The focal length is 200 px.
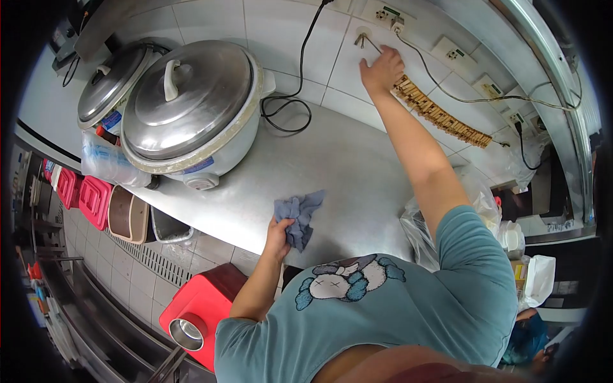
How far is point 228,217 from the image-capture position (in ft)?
1.968

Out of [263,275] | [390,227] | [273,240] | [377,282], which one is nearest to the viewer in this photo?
[377,282]

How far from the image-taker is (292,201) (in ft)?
1.792

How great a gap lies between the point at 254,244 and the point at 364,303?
1.504ft

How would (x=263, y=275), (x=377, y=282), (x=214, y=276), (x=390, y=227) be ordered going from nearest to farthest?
(x=377, y=282)
(x=263, y=275)
(x=390, y=227)
(x=214, y=276)

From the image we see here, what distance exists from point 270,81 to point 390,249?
2.238 feet

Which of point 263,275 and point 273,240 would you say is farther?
point 273,240

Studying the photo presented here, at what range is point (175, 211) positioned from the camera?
557 millimetres

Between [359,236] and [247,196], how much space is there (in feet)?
1.320

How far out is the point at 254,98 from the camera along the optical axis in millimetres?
408

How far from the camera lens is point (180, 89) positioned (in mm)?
334

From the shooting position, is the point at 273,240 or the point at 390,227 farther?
the point at 390,227

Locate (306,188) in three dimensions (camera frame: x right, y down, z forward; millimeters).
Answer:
(-15, -11, 660)

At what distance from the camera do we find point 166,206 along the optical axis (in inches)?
21.83

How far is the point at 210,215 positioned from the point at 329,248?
0.410 metres

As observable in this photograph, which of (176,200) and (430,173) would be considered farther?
(176,200)

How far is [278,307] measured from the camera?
10.54 inches

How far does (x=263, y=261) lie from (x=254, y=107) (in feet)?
1.228

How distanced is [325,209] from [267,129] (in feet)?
1.184

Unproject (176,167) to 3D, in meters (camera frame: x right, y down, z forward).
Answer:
(-0.290, -0.054, 0.352)

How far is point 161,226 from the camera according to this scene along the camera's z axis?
831mm

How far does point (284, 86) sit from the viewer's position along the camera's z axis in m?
0.663

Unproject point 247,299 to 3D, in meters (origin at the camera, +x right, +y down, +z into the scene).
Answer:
(-0.148, 0.251, 0.393)
